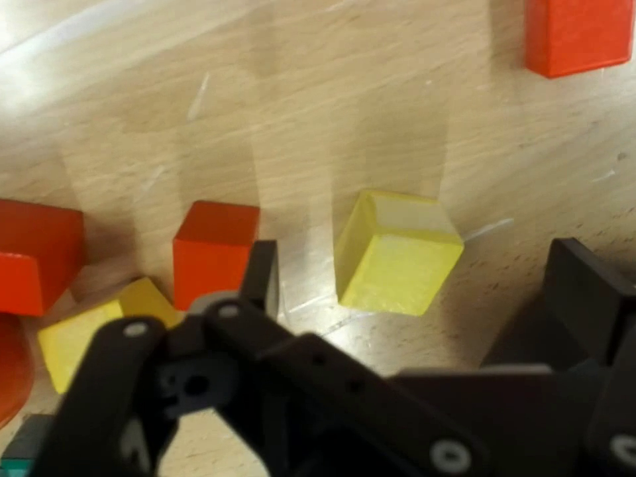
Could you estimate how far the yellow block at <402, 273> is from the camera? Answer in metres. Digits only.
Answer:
0.173
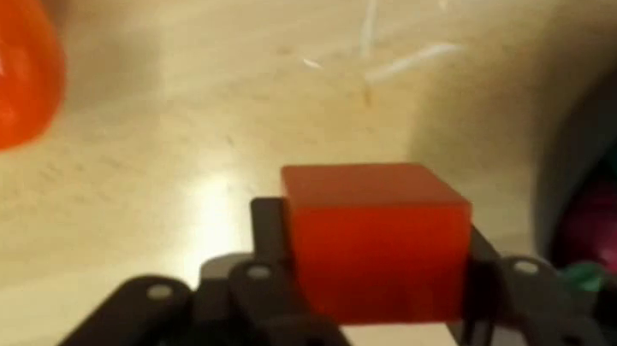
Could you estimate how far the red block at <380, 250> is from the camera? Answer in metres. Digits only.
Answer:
0.133
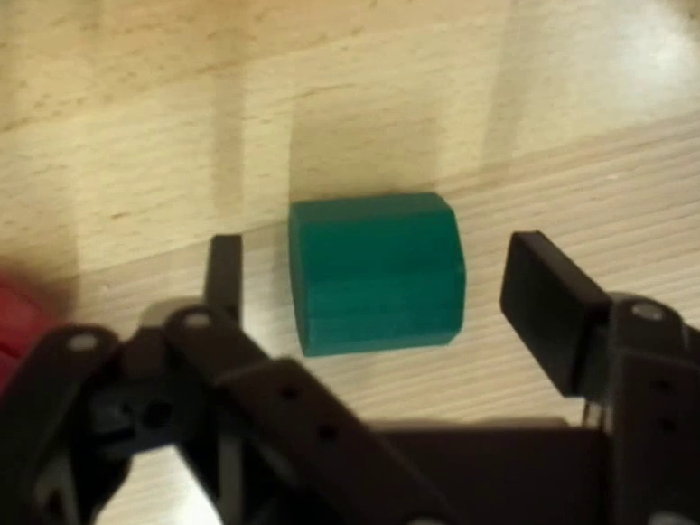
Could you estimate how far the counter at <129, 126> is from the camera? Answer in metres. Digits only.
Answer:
0.163
